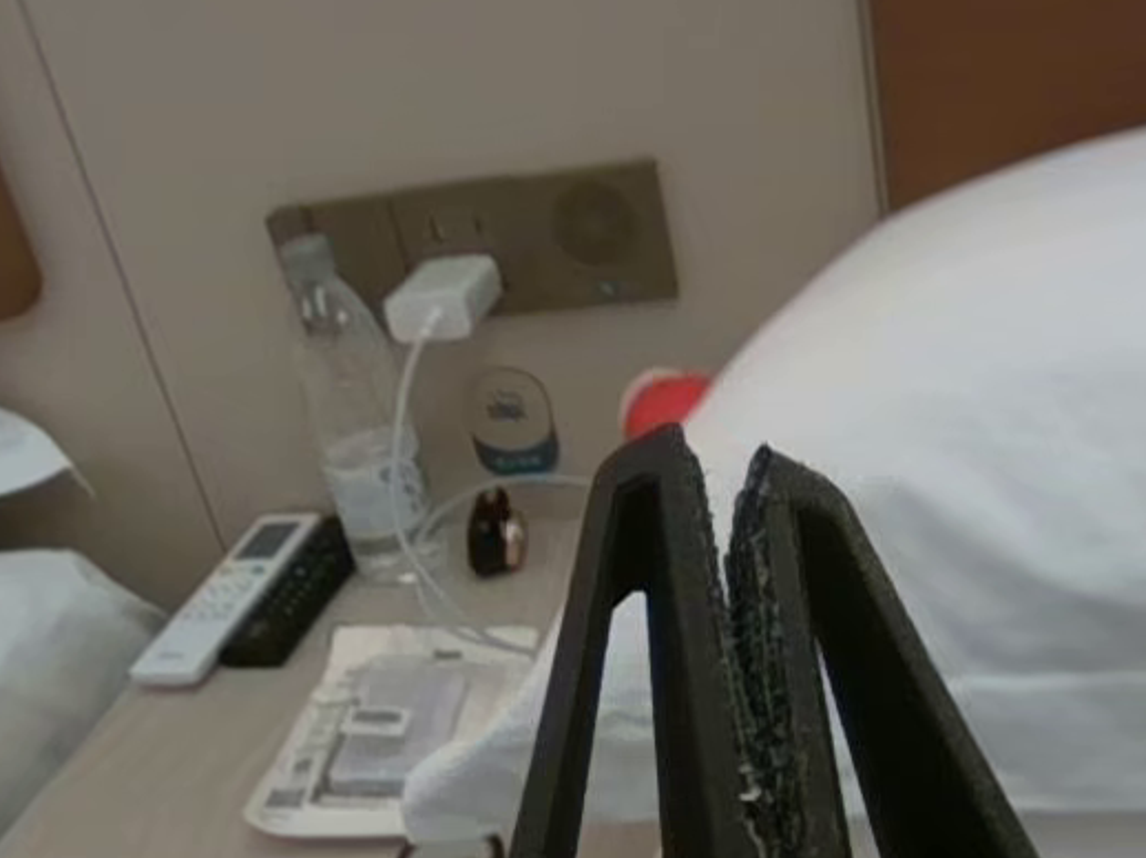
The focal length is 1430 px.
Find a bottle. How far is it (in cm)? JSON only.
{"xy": [346, 365], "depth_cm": 99.9}
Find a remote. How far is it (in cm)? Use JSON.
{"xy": [180, 660], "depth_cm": 98.3}
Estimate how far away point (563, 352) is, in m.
0.998
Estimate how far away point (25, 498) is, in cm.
116.1
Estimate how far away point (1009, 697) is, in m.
0.489
